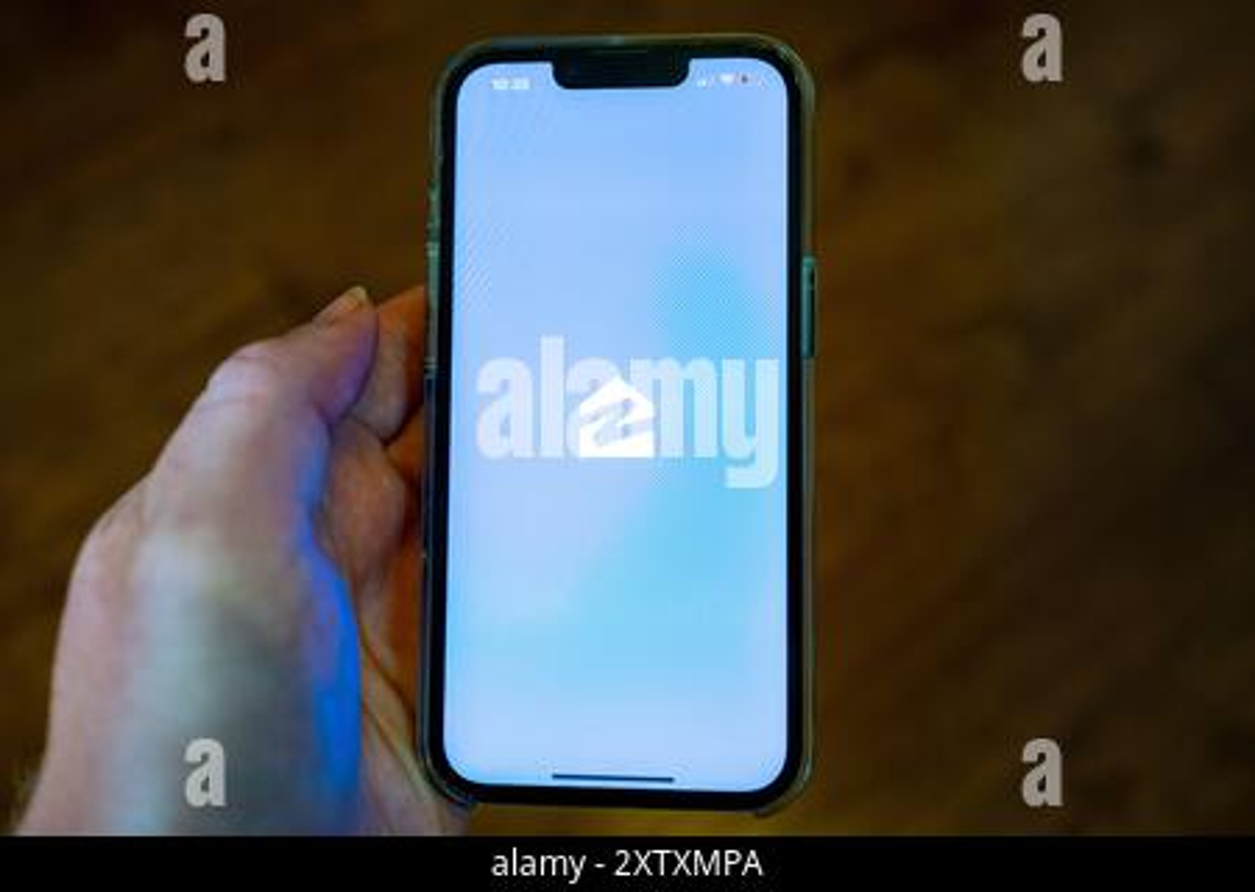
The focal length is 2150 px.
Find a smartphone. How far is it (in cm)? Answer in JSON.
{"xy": [620, 422], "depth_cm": 42.1}
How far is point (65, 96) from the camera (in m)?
0.522
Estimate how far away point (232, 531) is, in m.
0.411
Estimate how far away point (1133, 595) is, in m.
0.501
